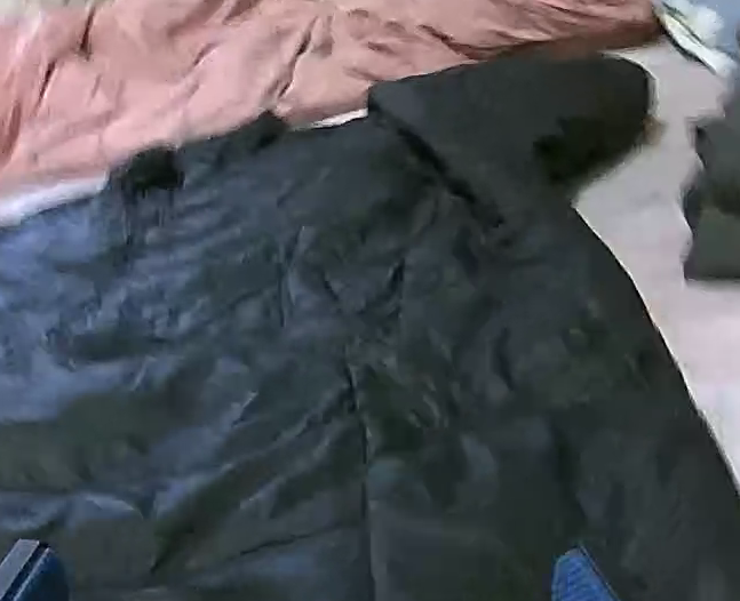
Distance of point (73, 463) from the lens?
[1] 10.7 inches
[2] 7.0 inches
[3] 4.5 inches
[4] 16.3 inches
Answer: 1
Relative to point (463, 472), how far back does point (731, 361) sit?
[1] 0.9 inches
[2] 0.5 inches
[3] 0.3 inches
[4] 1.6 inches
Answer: 4
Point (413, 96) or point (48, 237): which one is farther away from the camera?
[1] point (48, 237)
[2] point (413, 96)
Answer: 1
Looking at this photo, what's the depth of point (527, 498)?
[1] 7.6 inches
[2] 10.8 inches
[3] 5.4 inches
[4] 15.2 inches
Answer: 1
